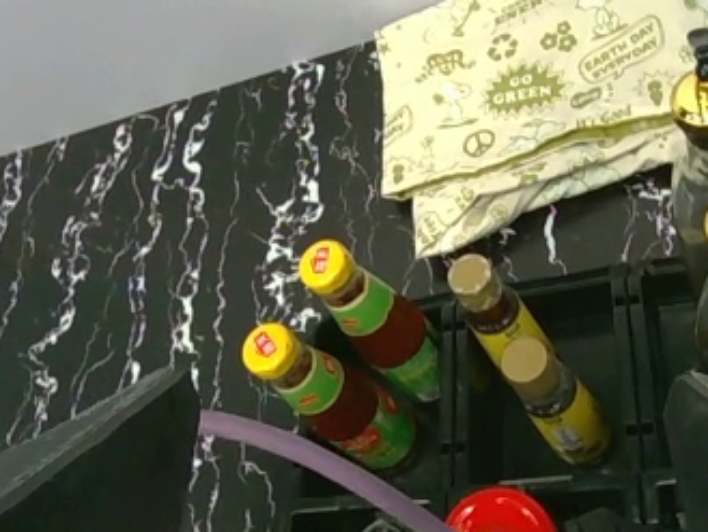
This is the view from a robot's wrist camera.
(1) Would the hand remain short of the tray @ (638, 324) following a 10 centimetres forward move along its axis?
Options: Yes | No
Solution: Yes
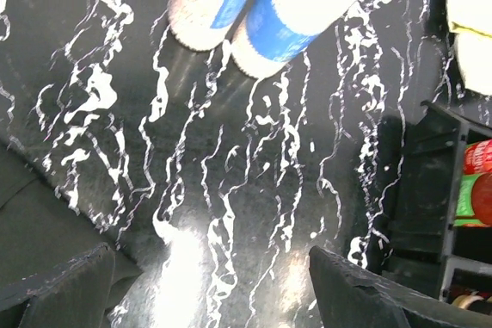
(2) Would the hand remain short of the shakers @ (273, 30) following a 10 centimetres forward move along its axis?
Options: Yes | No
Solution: Yes
